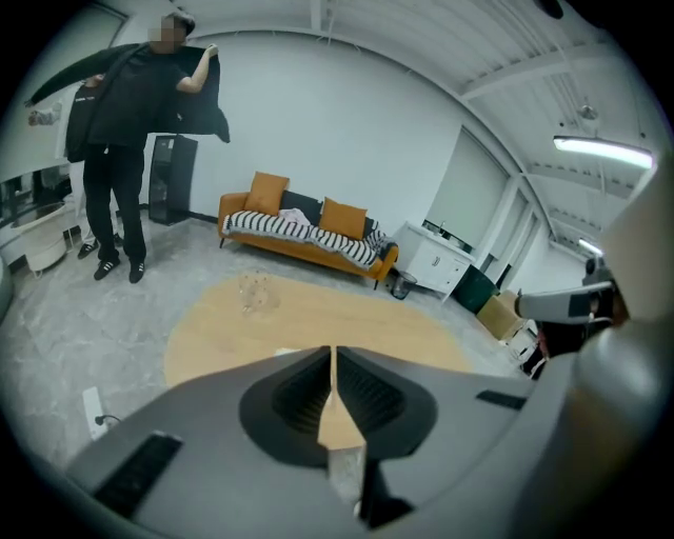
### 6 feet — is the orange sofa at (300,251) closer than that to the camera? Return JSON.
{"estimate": true}

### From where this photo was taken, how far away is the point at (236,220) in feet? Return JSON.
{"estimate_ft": 4.0}

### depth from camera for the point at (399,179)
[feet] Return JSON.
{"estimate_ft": 5.7}

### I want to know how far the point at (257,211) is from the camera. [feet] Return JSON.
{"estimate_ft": 4.8}

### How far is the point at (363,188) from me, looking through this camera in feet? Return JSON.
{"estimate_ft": 5.8}

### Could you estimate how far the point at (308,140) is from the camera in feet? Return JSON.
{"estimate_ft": 4.8}

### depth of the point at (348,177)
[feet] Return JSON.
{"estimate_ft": 5.6}

